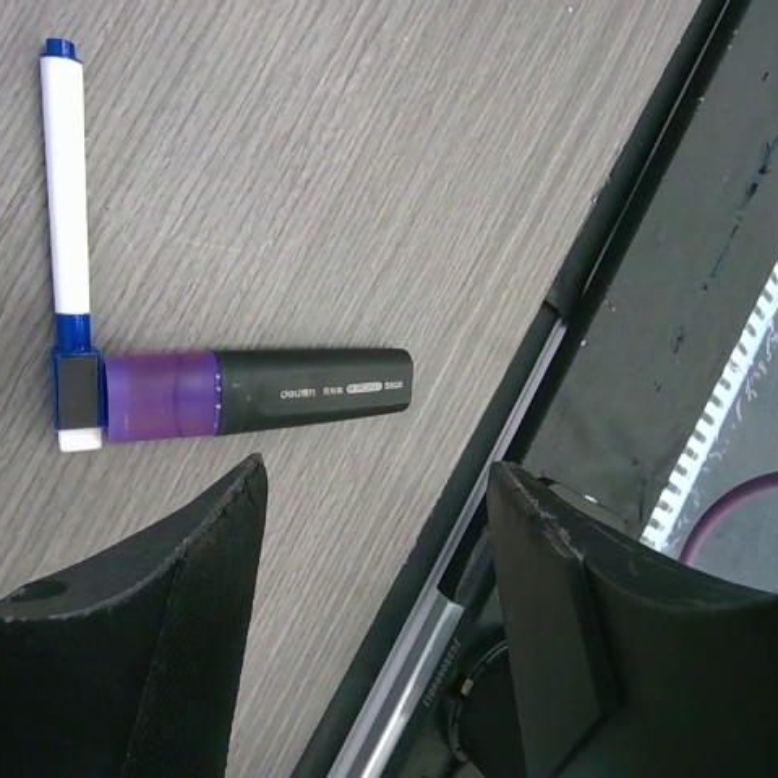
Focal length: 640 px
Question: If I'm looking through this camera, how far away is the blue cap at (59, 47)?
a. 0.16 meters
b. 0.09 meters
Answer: a

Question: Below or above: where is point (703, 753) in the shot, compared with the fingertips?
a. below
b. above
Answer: a

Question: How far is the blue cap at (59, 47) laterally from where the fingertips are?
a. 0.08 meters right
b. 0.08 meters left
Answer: b

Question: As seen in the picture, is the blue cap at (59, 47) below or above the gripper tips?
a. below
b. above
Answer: b

